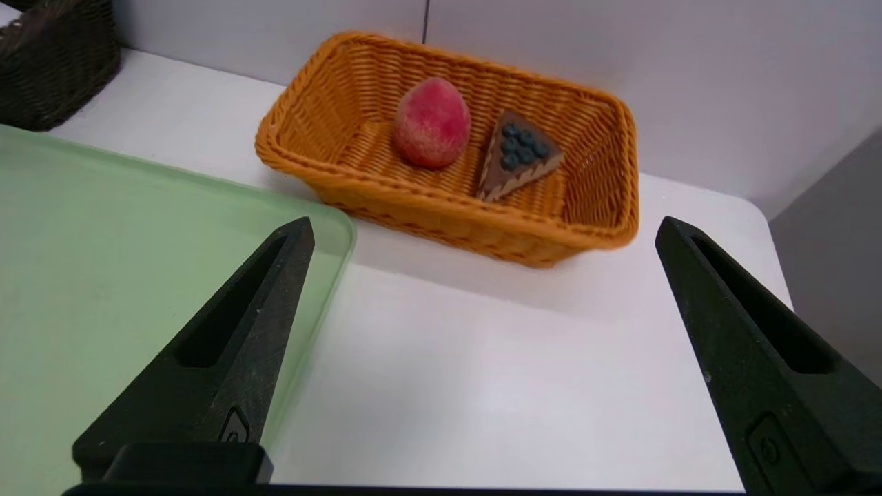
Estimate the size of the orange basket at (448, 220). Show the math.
Actual size ≈ 30.0 cm
Edges: (275, 102), (638, 198)
Apparent size = √((638 - 275)² + (198 - 102)²) = 375 px
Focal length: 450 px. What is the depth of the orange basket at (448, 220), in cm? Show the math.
Distance from the camera = focal length × actual size / apparent size = 450 × 30.0 / 375 = 36.0 cm
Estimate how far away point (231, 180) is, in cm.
41.7
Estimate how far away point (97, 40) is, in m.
0.441
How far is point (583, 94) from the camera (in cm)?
42.0
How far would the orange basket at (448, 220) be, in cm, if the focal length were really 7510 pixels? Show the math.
Distance from the camera = focal length × actual size / apparent size = 7510 × 30.0 / 375 = 600.8 cm
